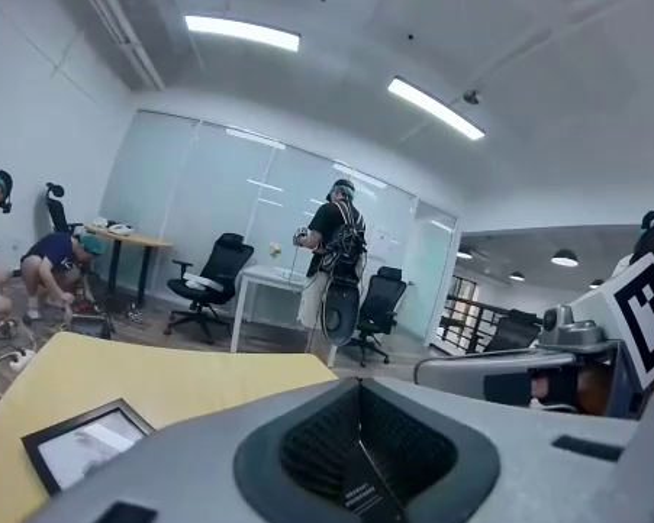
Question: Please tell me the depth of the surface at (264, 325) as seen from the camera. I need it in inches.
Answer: 106.5

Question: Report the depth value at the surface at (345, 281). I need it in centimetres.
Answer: 158.0

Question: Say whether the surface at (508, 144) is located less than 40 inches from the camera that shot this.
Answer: Nope.

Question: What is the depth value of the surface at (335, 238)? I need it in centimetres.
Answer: 153.9

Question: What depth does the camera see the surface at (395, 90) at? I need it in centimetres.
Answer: 186.4

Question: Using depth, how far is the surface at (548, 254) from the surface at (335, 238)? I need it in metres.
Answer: 5.801

